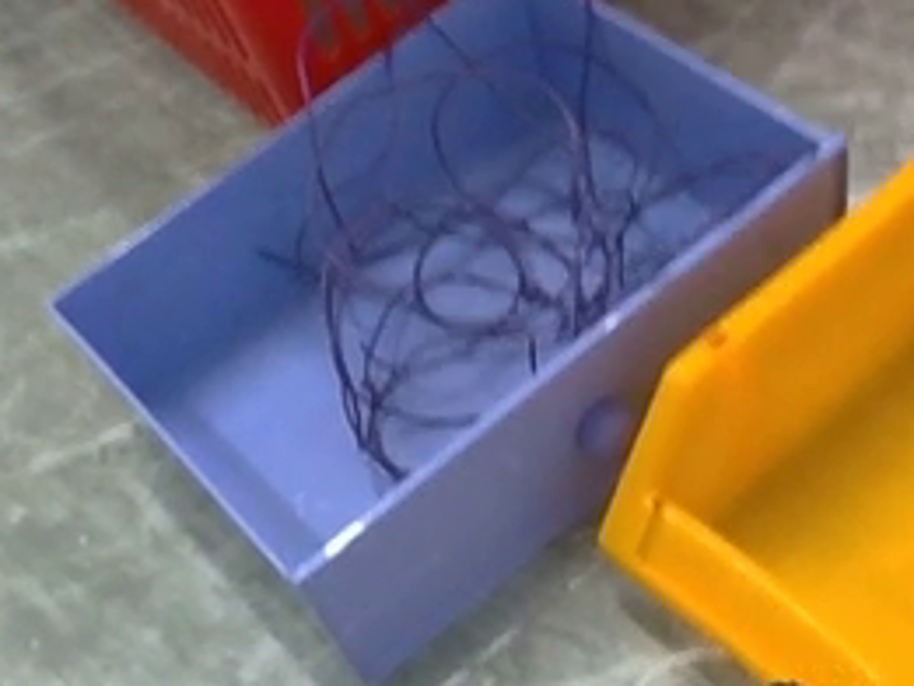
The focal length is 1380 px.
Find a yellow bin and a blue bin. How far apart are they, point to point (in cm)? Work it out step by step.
Yellow bin: at (880, 456), depth ≈ 45.4 cm
Blue bin: at (204, 323), depth ≈ 53.8 cm
Difference across the image ≈ 24.3 cm
Depth difference = 53.8 - 45.4 = 8.4 cm
Total distance = √(difference across the image² + depth difference²) = √(24.3² + 8.4²) = 25.7 cm
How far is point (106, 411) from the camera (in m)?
0.557
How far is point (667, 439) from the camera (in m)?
0.407
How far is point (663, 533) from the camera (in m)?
0.415
